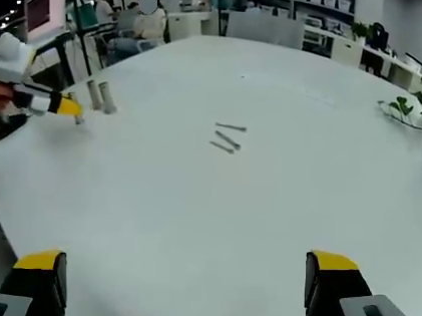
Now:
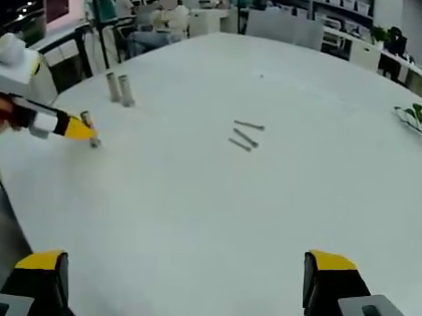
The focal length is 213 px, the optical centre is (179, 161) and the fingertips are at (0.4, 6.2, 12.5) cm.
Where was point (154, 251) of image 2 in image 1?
[143, 256]
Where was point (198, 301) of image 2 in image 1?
[191, 305]
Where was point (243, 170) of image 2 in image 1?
[227, 171]
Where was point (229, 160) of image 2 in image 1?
[213, 163]
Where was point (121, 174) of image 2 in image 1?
[105, 179]
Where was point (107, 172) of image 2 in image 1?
[92, 176]
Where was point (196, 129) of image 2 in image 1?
[178, 134]
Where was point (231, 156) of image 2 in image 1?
[214, 159]
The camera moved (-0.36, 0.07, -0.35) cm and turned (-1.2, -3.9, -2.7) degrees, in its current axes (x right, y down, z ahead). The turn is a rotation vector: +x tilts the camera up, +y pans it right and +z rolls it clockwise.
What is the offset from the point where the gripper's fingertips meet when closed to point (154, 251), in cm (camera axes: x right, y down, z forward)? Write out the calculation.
In image 1: (143, 256)
Lens distortion: too large to triangulate
Depth ≈ 19.6 cm
Right of the camera ≈ -2.5 cm
Down from the camera ≈ 8.9 cm
From the fingertips = (right, down, depth) - fingertips = (-2.5, 8.9, 19.6) - (0.4, 6.2, 12.5) = (-2.9, 2.7, 7.1) cm
Between the fingers? no
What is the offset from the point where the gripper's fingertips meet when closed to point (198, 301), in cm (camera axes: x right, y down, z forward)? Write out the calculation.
In image 1: (191, 305)
Lens distortion: too large to triangulate
Depth ≈ 15.5 cm
Right of the camera ≈ 1.7 cm
Down from the camera ≈ 12.1 cm
From the fingertips = (right, down, depth) - fingertips = (1.7, 12.1, 15.5) - (0.4, 6.2, 12.5) = (1.3, 5.9, 3.0) cm
Between the fingers? no
